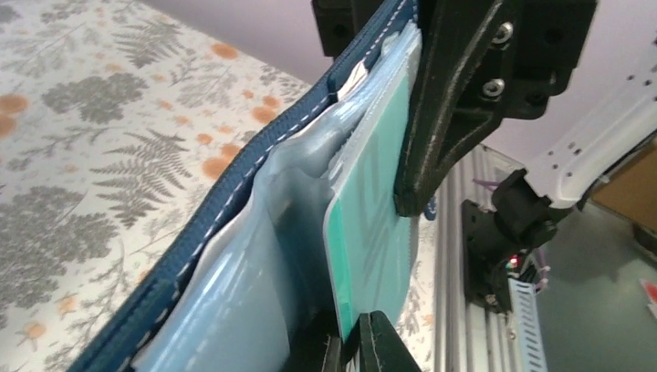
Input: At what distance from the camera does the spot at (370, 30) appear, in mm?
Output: 87mm
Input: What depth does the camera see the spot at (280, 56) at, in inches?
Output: 31.1in
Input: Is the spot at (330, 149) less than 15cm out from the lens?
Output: yes
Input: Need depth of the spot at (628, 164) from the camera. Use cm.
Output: 76.6cm
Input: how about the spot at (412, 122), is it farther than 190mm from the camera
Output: no
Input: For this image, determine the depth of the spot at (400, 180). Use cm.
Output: 10.1cm
